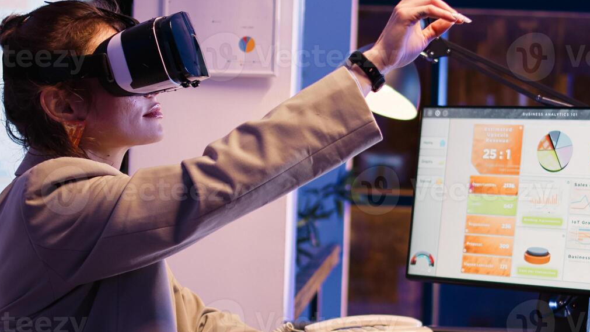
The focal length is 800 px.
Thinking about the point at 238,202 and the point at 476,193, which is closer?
the point at 238,202

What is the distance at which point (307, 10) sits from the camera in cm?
391

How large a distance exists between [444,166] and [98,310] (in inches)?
29.2

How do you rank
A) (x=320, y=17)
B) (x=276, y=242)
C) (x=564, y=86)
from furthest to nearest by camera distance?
(x=564, y=86)
(x=320, y=17)
(x=276, y=242)

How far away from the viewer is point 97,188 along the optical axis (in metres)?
1.08

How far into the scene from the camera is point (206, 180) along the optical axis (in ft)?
3.36

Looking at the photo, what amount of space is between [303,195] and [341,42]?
80cm

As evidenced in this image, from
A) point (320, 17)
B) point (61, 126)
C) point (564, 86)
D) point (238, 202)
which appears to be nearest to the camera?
point (238, 202)

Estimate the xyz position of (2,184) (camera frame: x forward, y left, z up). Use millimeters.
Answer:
(4447, 1594, -102)

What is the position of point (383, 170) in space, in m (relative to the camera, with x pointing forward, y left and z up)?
(4.60, -0.52, -0.03)

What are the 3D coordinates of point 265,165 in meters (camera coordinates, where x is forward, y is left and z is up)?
(1.03, 0.04, 0.00)

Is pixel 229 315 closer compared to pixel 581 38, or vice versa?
pixel 229 315

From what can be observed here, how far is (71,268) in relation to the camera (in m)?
1.11

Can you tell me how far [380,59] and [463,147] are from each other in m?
0.47

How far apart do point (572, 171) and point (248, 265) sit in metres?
1.05

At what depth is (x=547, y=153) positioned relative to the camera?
1.46m

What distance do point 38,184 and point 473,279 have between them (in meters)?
0.82

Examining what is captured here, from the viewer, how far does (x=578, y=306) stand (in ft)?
4.77

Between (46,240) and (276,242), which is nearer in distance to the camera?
(46,240)

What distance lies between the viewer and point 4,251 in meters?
1.18

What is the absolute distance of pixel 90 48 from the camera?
1.28 meters

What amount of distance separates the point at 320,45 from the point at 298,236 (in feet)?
3.69

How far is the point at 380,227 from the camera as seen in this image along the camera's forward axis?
180 inches
